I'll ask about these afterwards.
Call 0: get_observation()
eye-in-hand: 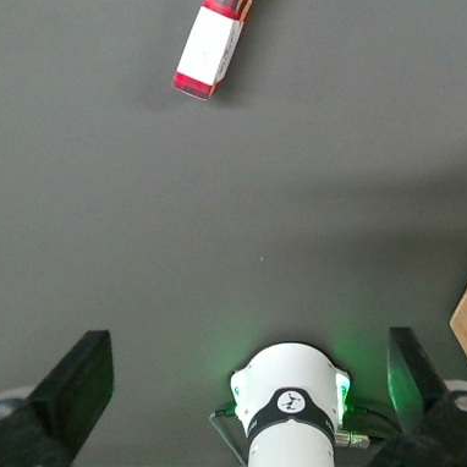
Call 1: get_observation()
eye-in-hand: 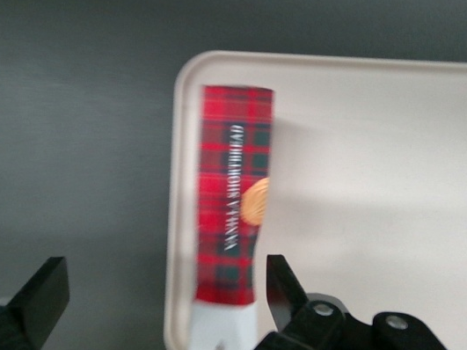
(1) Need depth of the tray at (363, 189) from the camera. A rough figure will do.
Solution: 29 cm
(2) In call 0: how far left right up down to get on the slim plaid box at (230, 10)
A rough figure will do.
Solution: Left 4 cm, up 17 cm
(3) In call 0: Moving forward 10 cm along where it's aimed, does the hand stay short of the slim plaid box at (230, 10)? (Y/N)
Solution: Y
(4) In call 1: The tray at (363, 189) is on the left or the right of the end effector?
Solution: Right
